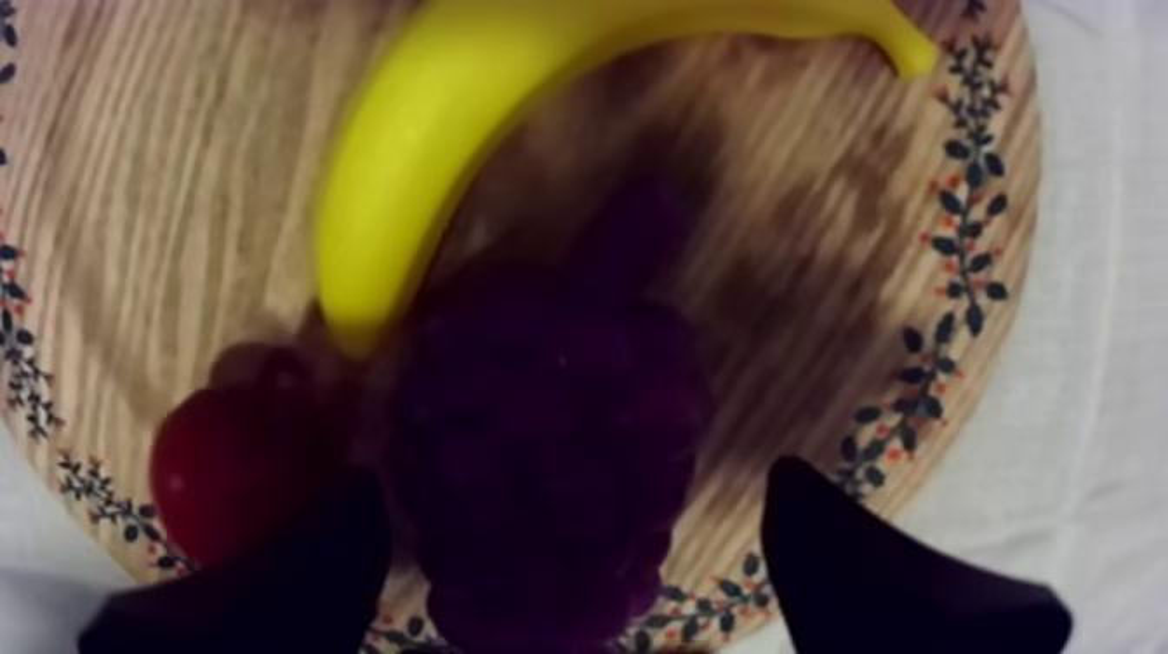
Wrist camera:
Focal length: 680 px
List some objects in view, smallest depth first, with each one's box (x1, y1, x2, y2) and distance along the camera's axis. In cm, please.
- yellow toy banana: [316, 0, 937, 357]; 10.8 cm
- purple toy grapes: [393, 181, 713, 654]; 11.5 cm
- round wooden board: [0, 0, 1039, 651]; 15.5 cm
- white tablecloth: [0, 0, 1168, 654]; 18.6 cm

